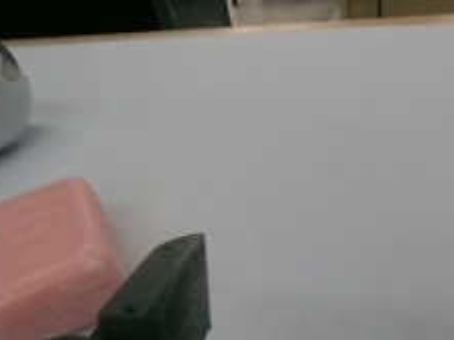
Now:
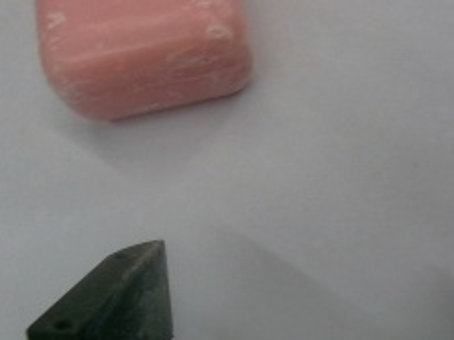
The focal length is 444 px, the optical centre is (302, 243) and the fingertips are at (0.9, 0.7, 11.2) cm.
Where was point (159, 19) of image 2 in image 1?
[52, 268]
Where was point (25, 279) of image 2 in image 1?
out of view
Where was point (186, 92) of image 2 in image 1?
[80, 315]
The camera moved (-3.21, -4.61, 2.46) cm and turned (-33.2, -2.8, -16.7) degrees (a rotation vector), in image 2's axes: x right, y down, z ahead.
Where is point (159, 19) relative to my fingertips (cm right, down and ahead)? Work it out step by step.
Same point in image 1: (52, 268)
Lens distortion: small
Without the rotation = (52, 268) rotated by (33.2, 2.8, 16.7) degrees = (78, -97)
Parallax in y = -97 - 19 = -116 px
Pixels from centre = -97 - 243 = -340 px
Depth = (focal length · move down - pixels from centre · move ahead) / parallax = (444 · (-4.61) - (-340) · 2.46) / (-116) = (-2046.84 - (-836.4)) / (-116) = -1210.44 / (-116) = 10.4 cm
Right of the camera = (x - centre x) · depth / focal length = (159 - 302) · 10.4 / 444 = -3.3 cm
Down from the camera = (y - centre y) · depth / focal length = (19 - 243) · 10.4 / 444 = -5.2 cm
Offset = (right, down, depth) - fingertips = (-3.3, -5.2, 10.4) - (0.9, 0.7, 11.2) = (-4.2, -5.9, -0.8) cm
Is that point where the fingertips would close? no
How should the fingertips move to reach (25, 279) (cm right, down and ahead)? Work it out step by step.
Same point in image 1: out of view, so can't triangulate
Estimated depth ≈ 11.8 cm
Right of the camera = (x - centre x) · depth / focal length = (25 - 302) · 11.8 / 444 = -7.4 cm
Down from the camera = (y - centre y) · depth / focal length = (279 - 243) · 11.8 / 444 = 1.0 cm
Offset = (right, down, depth) - fingertips = (-7.4, 1.0, 11.8) - (0.9, 0.7, 11.2) = (-8.3, 0.3, 0.6) cm
Is that point where the fingertips would close? no
